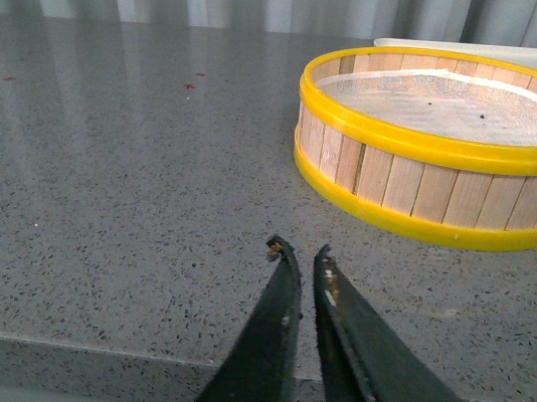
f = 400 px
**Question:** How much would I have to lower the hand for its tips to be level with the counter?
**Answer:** ~0.080 m

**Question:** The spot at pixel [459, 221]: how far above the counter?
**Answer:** ~0.018 m

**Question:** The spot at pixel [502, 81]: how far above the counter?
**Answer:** ~0.048 m

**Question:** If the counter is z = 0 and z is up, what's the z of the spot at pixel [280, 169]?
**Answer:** ~0.000 m

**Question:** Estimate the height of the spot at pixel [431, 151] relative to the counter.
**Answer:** ~0.059 m

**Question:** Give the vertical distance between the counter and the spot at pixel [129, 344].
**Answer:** ~0.000 m

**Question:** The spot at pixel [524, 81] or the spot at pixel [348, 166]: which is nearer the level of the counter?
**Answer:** the spot at pixel [348, 166]

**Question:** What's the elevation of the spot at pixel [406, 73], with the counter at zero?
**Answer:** ~0.041 m

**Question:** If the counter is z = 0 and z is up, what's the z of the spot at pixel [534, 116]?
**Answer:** ~0.033 m

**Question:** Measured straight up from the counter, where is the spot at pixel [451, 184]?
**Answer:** ~0.041 m

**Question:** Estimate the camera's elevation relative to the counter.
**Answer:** ~0.152 m

